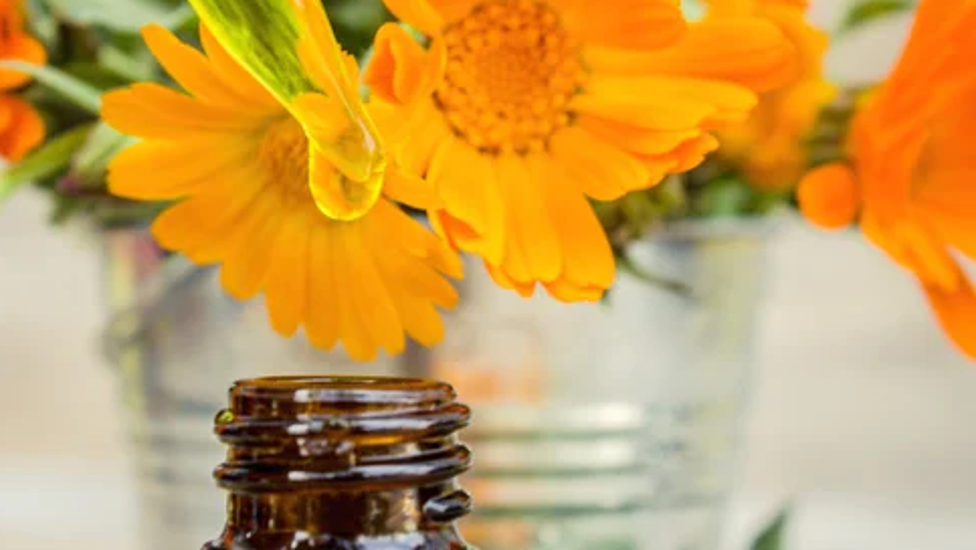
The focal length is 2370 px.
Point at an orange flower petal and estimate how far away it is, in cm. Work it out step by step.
Location: (712, 55)
Endpoints: (587, 59), (795, 51)
Size in pixels = sqrt((795 - 587)^2 + (59 - 51)^2) = 208 px
Real size: about 2.4 cm
Depth = focal length * real size / size in pixels = 2370 * 2.4 / 208 = 27.3 cm
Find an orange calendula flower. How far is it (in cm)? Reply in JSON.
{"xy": [552, 81], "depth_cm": 27.7}
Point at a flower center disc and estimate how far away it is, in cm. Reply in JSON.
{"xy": [508, 75], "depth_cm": 27.7}
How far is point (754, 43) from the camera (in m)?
0.267
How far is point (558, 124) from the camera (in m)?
0.278
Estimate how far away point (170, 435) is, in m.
0.367
